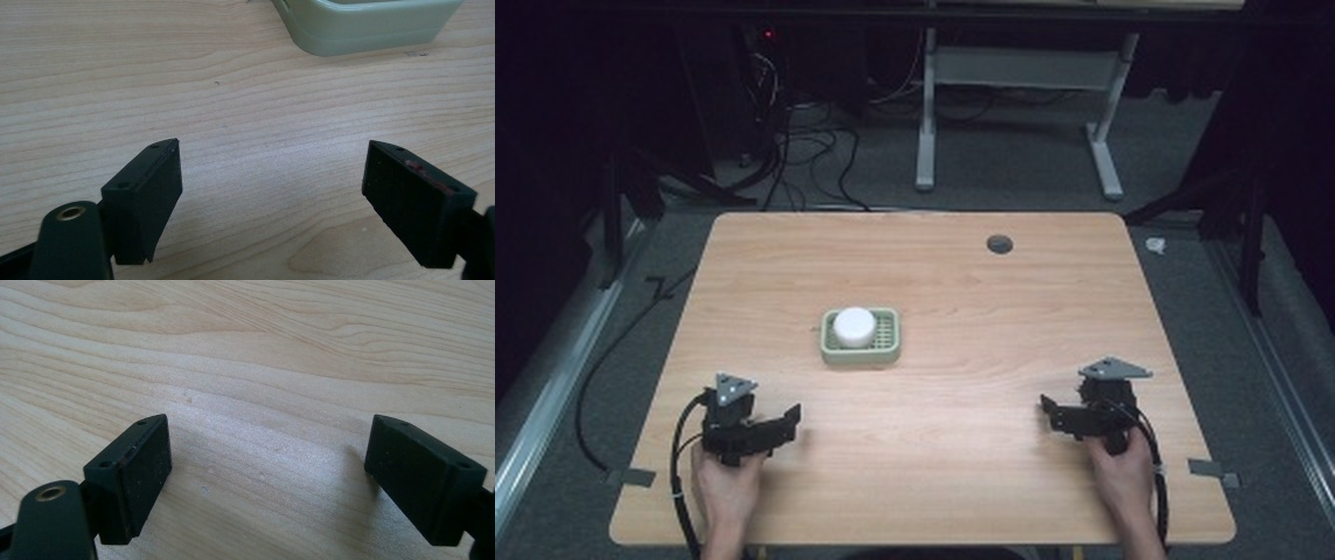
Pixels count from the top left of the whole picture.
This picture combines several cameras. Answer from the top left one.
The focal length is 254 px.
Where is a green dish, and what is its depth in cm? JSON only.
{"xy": [362, 27], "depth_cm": 16.0}
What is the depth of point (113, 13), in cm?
17.1
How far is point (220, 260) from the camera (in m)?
0.106
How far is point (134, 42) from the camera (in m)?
0.160
